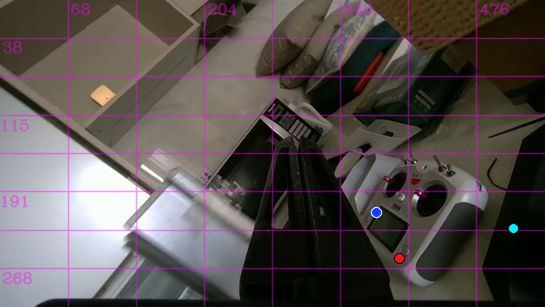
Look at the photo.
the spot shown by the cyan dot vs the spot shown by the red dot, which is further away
The spot shown by the red dot is more distant.
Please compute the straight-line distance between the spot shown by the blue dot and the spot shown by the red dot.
My estimate is 10.5 centimetres.
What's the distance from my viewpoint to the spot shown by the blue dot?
45.1 centimetres from the camera.
